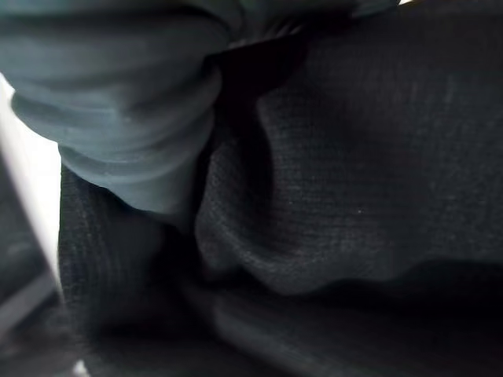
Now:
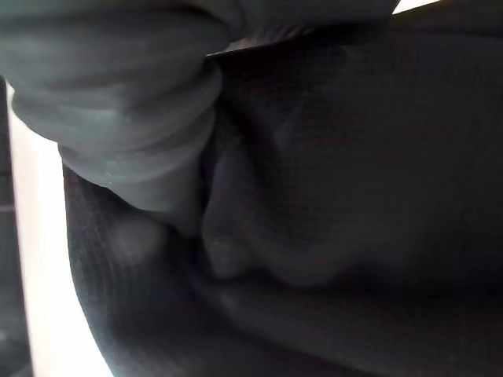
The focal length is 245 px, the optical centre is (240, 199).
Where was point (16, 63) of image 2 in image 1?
on the gripper
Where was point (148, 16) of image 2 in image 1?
on the gripper
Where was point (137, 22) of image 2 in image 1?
on the gripper
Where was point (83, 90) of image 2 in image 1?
on the gripper
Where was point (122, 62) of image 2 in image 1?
on the gripper
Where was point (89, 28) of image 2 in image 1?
on the gripper
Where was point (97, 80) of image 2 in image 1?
on the gripper
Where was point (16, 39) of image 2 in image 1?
on the gripper
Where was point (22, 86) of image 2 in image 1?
on the gripper
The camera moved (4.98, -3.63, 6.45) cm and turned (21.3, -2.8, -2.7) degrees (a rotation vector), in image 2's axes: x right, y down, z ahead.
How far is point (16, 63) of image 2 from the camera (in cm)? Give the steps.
Same point in image 1: it moves with the camera, so can't triangulate
Depth ≈ 3.3 cm
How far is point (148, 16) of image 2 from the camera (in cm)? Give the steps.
Same point in image 1: it moves with the camera, so can't triangulate
Depth ≈ 3.2 cm
